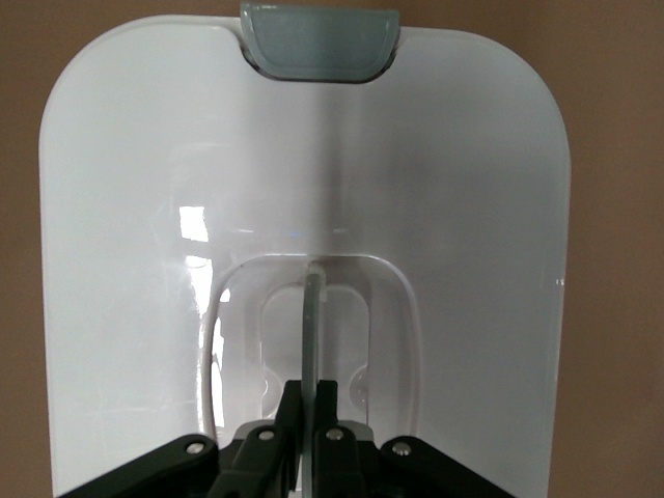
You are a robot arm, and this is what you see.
1. What depth does the camera see the point at (27, 438) at in cm? Answer in JSON.
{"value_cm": 31.9}
2. Is it the point at (335, 36) or the point at (386, 321) that's closer to the camera? Answer in JSON.
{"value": "point at (335, 36)"}
3. I wonder if the point at (506, 166) is further away from the camera than the point at (427, 480). Answer in JSON.
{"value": true}
